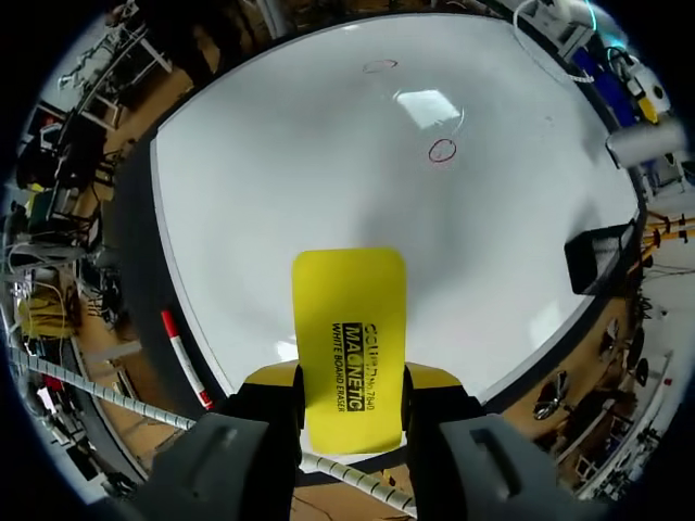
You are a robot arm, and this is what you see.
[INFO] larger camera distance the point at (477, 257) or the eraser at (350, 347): The point at (477, 257).
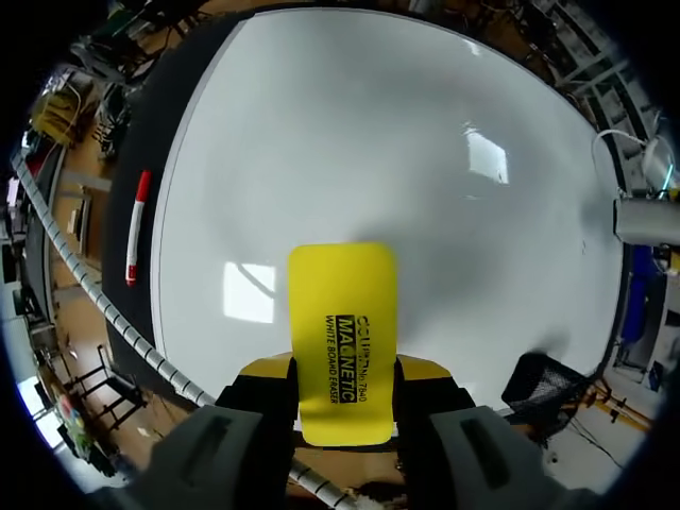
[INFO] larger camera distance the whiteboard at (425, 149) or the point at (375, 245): The whiteboard at (425, 149).
